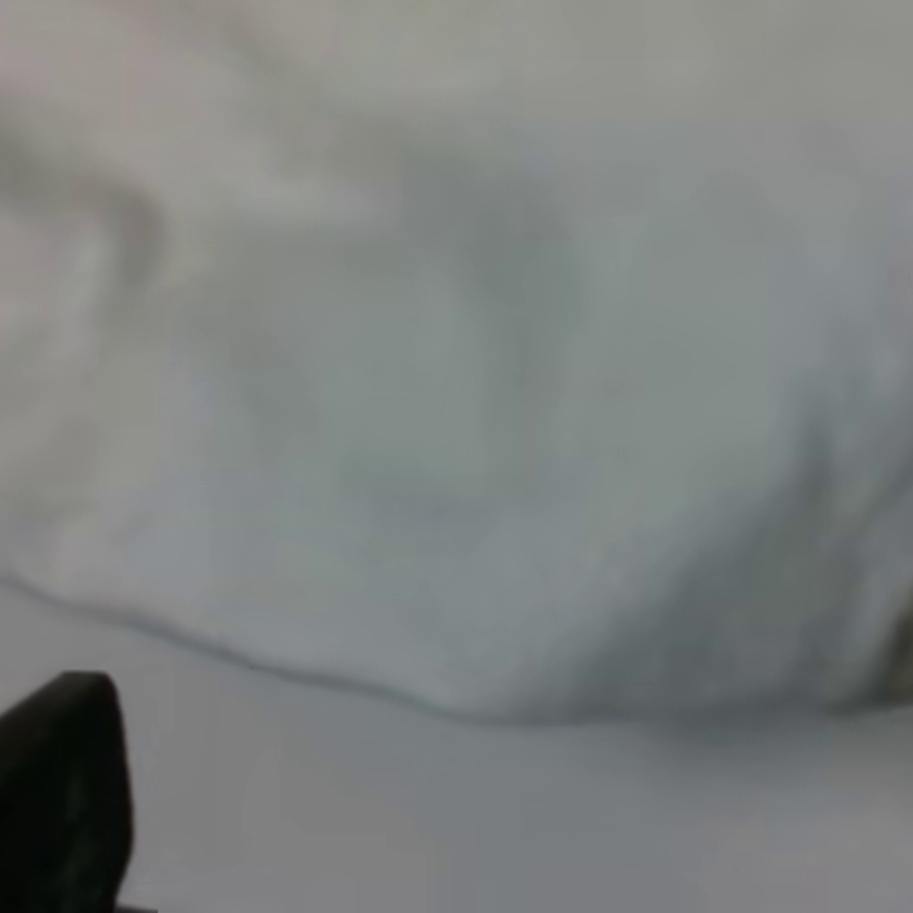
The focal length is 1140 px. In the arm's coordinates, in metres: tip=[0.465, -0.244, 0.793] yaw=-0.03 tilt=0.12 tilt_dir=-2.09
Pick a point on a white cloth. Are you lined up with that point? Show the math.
White cloth: pixel (377, 252)
Going straight down, the gripper lands at: (569, 488)
Offset right in the image ≈ -0.029 m
Offset up in the image ≈ 0.032 m
Image right, in the arm's axes = (cos(yaw), sin(yaw)) = (cos(-0.03), sin(-0.03)) = (1.000, -0.030)
Image up, in the arm's axes = (-sin(yaw), cos(yaw)) = (0.030, 1.000)
Move = offset right · image right + offset up · image up = -0.029 · (1.000, -0.030) + 0.032 · (0.030, 1.000) = (-0.028, 0.033) m
Target = tip + move = (0.465, -0.244) + (-0.028, 0.033) = (0.437, -0.211) m
Length of the move = √((-0.028)² + 0.033²) = 0.043 m
Lined up (within 0.02 m)? 0.043 ≥ 0.02, so no
